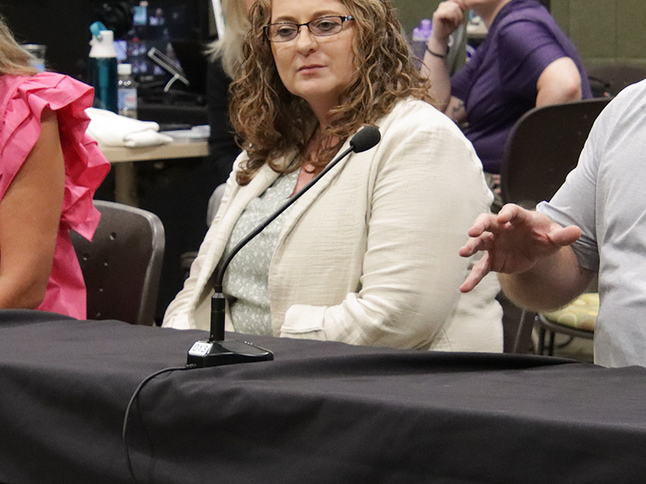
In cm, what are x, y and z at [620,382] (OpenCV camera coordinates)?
(31, 14, 263)

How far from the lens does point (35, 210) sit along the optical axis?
455cm

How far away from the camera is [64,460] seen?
2658 millimetres

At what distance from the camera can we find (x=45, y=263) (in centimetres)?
453

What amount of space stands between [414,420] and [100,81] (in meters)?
6.95

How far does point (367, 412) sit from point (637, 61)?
29.5 feet

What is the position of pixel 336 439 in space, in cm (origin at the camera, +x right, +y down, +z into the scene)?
(1, 19, 242)

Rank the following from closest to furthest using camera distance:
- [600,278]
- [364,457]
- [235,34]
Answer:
[364,457]
[600,278]
[235,34]

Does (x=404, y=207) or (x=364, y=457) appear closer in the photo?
(x=364, y=457)

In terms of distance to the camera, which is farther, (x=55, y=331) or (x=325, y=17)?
(x=325, y=17)

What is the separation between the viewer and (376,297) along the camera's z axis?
164 inches

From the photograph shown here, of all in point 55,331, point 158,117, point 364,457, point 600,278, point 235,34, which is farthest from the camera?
point 158,117

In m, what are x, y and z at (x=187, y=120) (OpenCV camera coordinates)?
(-0.50, -0.45, 9.32)

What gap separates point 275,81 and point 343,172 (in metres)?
0.47

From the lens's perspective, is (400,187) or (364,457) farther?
(400,187)

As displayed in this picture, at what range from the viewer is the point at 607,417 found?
2.28 metres

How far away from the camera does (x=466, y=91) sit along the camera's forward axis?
8483 mm

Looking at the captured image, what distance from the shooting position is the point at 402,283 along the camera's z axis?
4.15 metres

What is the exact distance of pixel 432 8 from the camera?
12244 mm

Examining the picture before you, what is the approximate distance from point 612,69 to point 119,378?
7.67 meters

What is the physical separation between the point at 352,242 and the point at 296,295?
0.45ft

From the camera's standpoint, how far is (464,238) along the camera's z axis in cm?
423

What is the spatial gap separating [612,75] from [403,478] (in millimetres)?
7873
